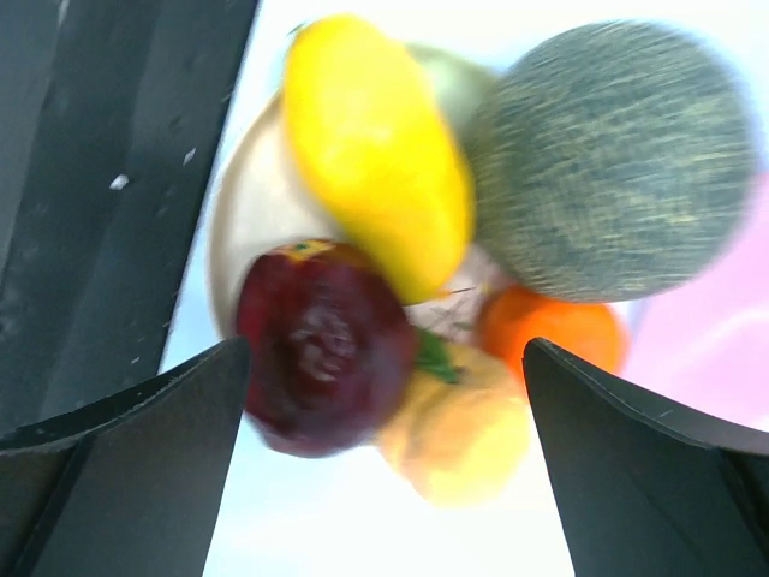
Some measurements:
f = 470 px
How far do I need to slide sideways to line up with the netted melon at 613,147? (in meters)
0.08 meters right
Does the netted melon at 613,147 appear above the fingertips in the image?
Yes
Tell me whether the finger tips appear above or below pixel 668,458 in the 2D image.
Above
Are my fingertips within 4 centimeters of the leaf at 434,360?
No
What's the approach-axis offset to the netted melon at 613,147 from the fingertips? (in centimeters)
6 centimeters
